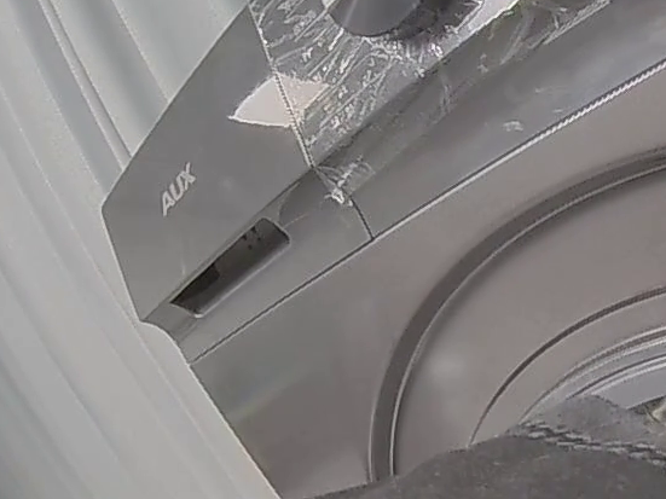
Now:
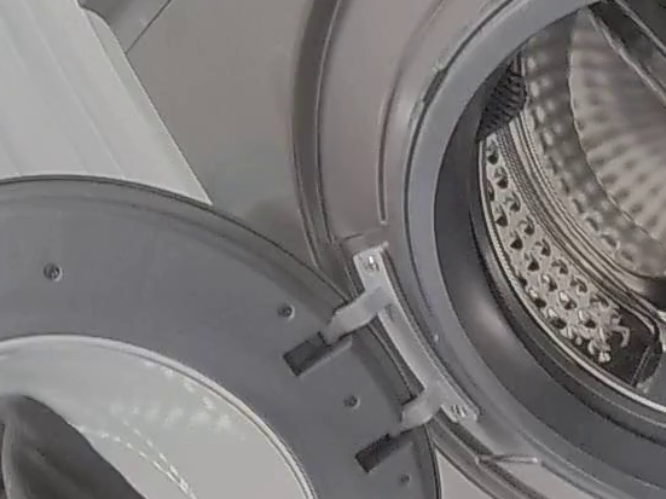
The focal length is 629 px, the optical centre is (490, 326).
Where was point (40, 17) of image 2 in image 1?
[81, 234]
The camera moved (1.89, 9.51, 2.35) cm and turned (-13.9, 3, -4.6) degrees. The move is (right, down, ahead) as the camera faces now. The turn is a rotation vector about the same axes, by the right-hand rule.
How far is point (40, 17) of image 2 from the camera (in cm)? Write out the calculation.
In image 1: (81, 234)
Lens distortion: too large to triangulate
Depth ≈ 111.6 cm
